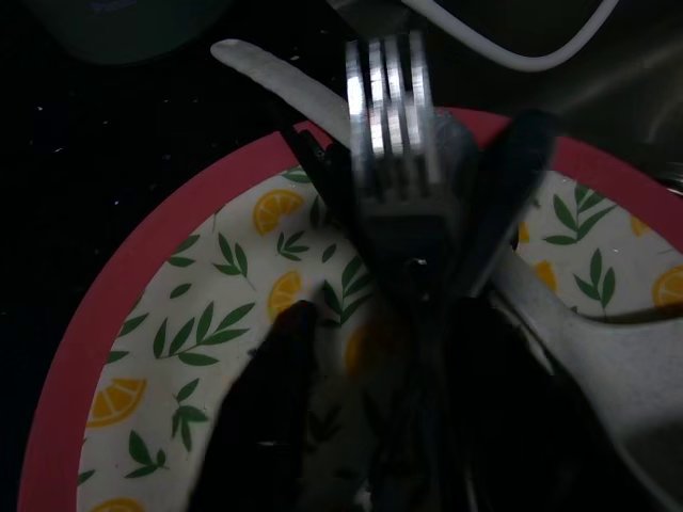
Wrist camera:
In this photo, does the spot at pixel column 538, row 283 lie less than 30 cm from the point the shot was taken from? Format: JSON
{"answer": true}
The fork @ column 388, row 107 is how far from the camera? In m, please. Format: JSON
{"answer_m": 0.120}
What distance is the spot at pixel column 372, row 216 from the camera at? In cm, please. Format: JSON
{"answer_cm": 12.2}
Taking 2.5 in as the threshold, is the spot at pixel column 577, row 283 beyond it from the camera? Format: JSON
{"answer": true}
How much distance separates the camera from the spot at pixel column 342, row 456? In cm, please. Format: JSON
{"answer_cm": 12.2}
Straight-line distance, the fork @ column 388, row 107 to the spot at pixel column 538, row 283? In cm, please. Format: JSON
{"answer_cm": 7.0}
